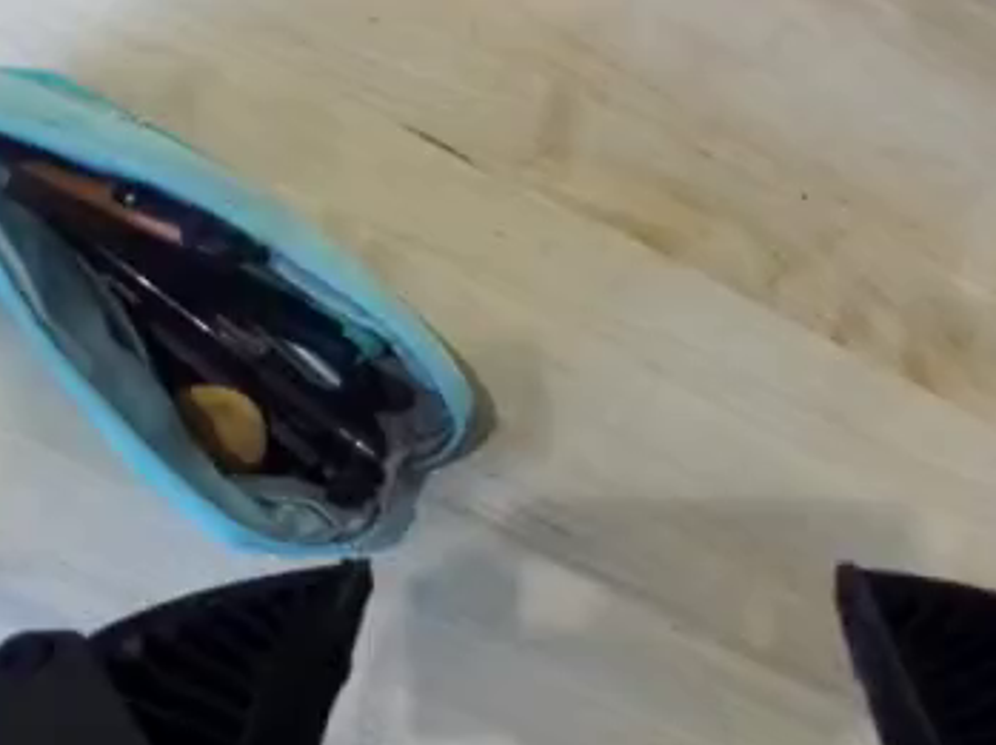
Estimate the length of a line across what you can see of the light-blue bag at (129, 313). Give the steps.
Physical size ≈ 8.5 cm
Endpoints: (66, 390), (238, 183)
Apparent size = √((238 − 66)² + (390 − 183)²) = 269 px
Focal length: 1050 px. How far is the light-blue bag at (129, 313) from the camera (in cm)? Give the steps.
Distance from the camera = focal length × physical size ÷ apparent size = 1050 × 8.5 ÷ 269 = 33.2 cm
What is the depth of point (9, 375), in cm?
41.5
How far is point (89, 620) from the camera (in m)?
0.417
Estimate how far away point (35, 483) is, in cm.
41.5
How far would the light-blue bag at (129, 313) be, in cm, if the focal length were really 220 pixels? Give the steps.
Distance from the camera = focal length × physical size ÷ apparent size = 220 × 8.5 ÷ 269 = 7.0 cm
